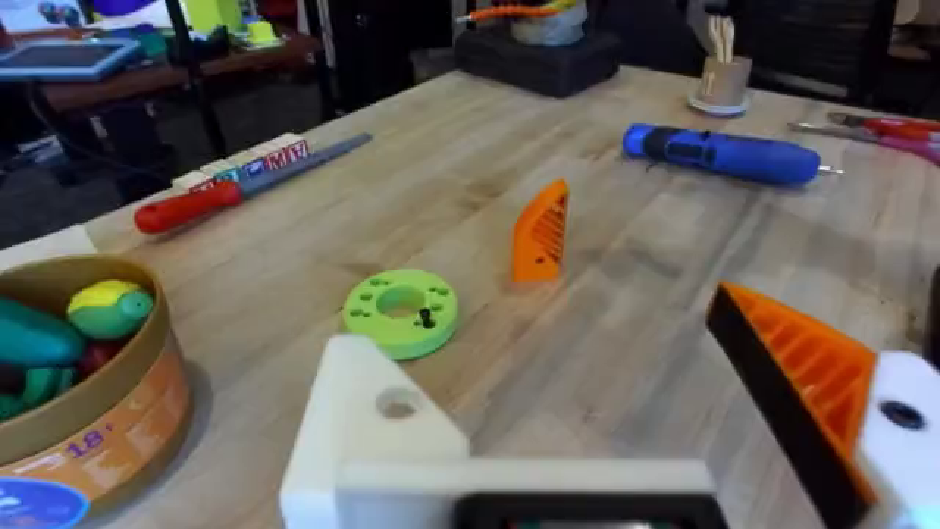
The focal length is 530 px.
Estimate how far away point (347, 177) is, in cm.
62.7
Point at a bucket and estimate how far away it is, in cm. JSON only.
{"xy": [88, 397], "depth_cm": 25.3}
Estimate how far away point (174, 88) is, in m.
1.330
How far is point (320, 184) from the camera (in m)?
0.615
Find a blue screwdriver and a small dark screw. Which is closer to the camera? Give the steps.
Blue screwdriver: pixel (721, 155), depth ≈ 59.0 cm
Small dark screw: pixel (426, 312), depth ≈ 39.8 cm
Depths: 39.8 < 59.0
Closer to the camera: small dark screw
